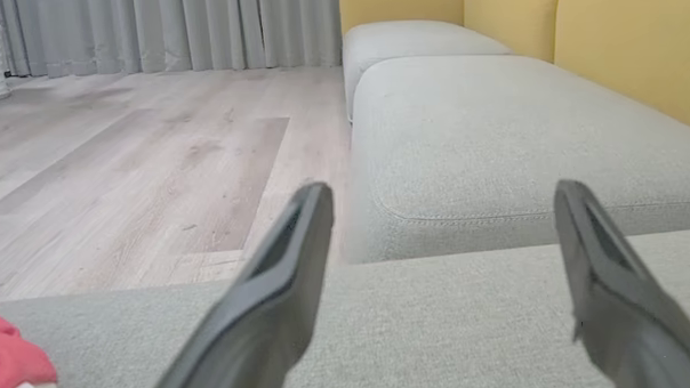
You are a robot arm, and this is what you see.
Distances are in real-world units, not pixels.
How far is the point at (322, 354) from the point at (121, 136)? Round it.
Just about 214 centimeters.
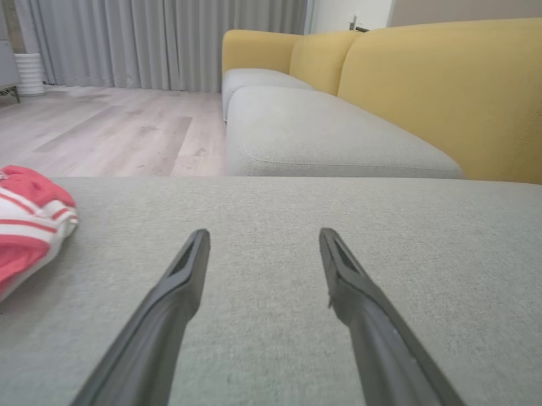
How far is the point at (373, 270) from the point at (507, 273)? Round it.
Just about 12 centimeters.
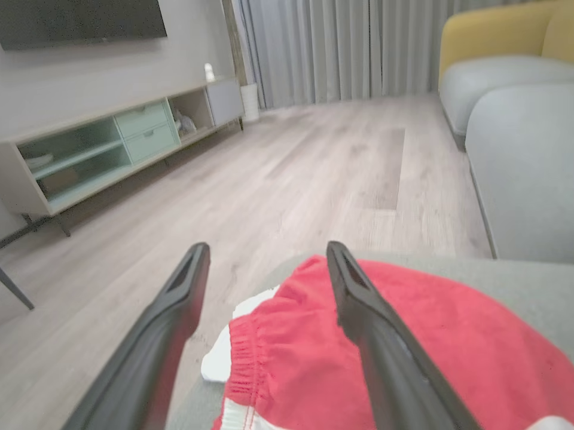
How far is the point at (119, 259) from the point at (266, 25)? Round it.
Just about 327 centimeters.
